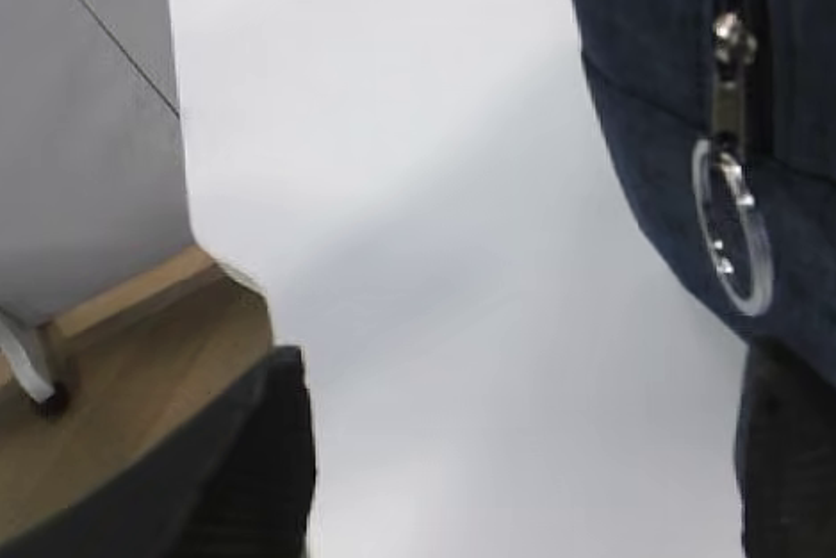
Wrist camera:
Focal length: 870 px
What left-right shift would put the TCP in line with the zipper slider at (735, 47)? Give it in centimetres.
3.1 centimetres right.

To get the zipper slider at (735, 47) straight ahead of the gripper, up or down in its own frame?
Up.

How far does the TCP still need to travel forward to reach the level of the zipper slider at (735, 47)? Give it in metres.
0.023 metres.

